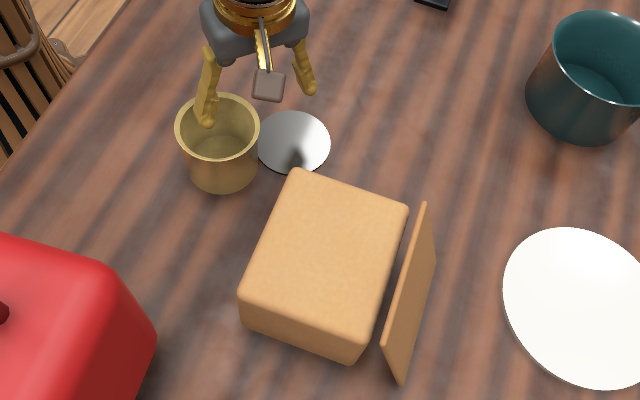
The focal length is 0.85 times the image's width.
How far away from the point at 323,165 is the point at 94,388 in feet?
1.146

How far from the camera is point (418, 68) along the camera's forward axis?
2.355 ft

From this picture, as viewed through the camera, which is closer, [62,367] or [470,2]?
[62,367]

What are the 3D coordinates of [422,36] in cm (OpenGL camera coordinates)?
(13.9, 22.2, -74.5)

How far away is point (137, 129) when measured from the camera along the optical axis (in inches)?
25.08

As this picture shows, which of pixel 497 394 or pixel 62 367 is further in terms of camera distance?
pixel 497 394

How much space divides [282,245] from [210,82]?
16.6 cm

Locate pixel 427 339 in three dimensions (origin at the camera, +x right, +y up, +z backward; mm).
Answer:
(108, -140, -552)

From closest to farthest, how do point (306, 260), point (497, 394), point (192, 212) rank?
1. point (306, 260)
2. point (497, 394)
3. point (192, 212)

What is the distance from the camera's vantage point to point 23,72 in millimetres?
1026

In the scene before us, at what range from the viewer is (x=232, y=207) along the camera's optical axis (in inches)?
23.66

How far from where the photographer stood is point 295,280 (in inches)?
18.25

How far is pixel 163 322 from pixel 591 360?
42.8 centimetres

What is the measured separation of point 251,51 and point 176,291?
0.249m

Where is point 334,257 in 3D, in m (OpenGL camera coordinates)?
(0.013, -0.050, -0.476)

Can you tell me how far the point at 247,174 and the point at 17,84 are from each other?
2.369ft

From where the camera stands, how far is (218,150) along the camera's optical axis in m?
0.630

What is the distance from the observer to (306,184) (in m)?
0.508

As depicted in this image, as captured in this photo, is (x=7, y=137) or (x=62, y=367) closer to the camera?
(x=62, y=367)

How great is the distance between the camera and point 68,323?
34.6cm

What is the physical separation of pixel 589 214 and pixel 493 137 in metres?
0.142

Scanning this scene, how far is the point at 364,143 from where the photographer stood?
0.655 m

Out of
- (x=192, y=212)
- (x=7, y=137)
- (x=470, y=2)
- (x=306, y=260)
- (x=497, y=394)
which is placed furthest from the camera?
(x=7, y=137)
